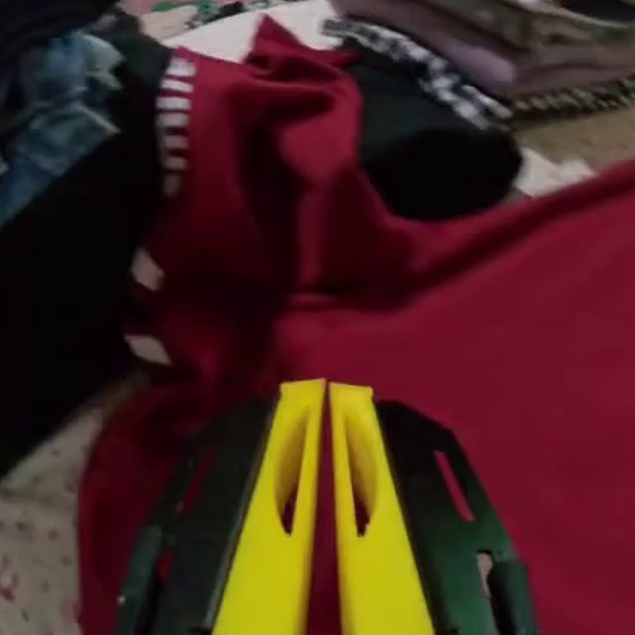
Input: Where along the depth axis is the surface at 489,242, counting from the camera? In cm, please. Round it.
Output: 25 centimetres
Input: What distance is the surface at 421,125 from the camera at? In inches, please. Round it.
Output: 9 inches
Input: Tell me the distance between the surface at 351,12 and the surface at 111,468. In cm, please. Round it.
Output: 48 centimetres
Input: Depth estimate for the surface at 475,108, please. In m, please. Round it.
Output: 0.31 metres
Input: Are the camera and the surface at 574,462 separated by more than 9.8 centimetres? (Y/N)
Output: Y
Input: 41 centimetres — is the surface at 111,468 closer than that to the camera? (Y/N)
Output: Y
